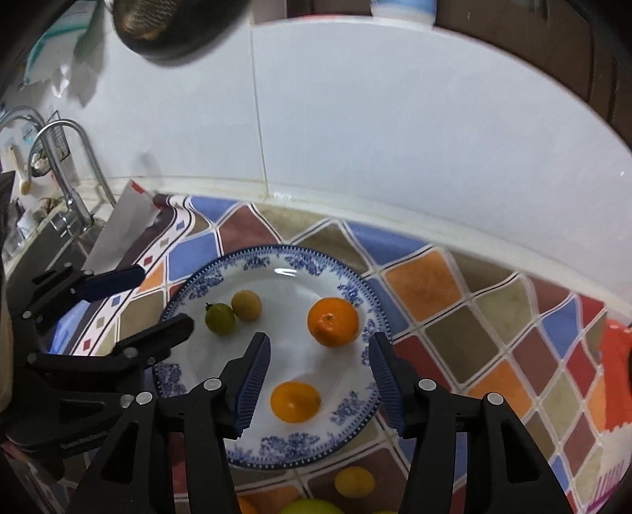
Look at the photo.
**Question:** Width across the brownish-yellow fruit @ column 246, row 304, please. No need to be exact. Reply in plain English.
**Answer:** About 1 inch, judging by the image.

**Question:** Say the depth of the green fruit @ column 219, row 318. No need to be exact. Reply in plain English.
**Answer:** I'd estimate 8 inches.

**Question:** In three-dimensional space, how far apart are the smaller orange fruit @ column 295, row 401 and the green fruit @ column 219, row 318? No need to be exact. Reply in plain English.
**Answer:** Looks like 4 inches.

